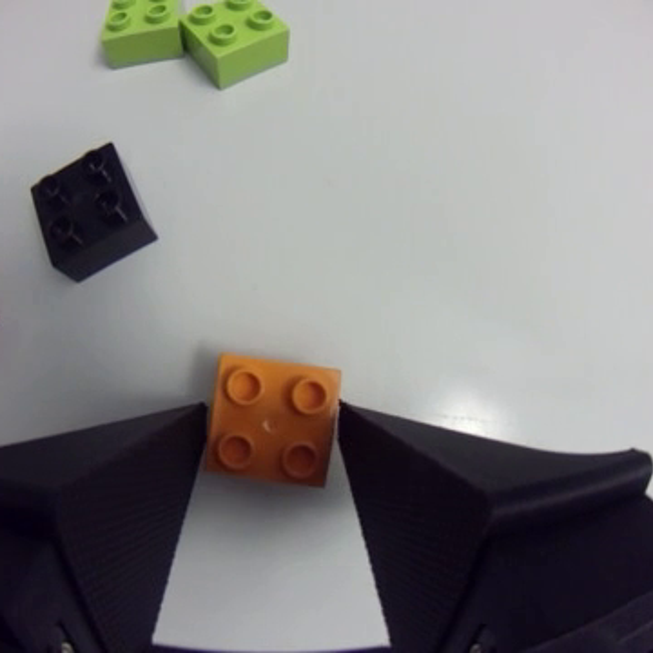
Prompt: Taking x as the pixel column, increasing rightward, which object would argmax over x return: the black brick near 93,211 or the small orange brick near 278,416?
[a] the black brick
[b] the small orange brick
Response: b

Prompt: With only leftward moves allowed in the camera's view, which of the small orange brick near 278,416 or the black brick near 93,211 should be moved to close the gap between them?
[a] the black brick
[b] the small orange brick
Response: b

